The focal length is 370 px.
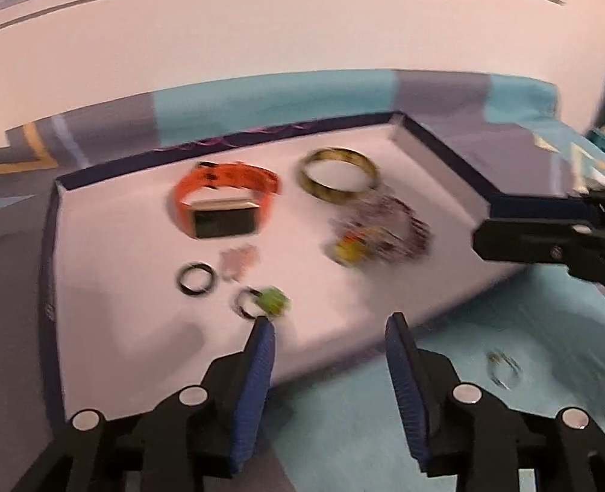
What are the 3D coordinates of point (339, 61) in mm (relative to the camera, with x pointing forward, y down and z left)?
(346, -189, -36)

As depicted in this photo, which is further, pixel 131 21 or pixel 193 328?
pixel 131 21

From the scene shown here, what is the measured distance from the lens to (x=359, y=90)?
0.358 meters

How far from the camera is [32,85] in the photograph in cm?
23.3

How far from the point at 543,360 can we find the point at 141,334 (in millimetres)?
227

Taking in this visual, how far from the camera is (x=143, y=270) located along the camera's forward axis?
0.674ft

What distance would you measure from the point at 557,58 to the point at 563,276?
486 mm

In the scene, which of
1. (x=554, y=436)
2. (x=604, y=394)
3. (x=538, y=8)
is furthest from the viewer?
(x=538, y=8)

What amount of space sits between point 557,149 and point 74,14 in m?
0.535

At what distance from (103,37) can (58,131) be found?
0.087 metres

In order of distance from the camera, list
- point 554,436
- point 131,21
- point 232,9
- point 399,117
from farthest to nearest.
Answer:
point 399,117, point 232,9, point 131,21, point 554,436

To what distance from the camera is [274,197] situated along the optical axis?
26.0 centimetres

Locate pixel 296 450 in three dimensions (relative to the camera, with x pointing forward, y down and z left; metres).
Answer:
(0.147, 0.091, 0.004)

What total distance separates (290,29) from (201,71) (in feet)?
0.300

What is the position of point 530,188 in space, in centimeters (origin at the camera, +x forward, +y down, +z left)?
(30.2, -5.4, -21.7)

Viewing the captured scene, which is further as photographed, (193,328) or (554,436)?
(193,328)

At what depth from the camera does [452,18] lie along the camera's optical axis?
35.6 centimetres

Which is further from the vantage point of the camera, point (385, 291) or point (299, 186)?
point (299, 186)

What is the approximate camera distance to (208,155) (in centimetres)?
26.4

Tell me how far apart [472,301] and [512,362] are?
0.145 ft

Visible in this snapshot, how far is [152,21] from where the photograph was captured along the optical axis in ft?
0.818

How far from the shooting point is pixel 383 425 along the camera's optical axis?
0.513 ft

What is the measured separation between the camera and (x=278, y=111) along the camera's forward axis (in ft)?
1.101
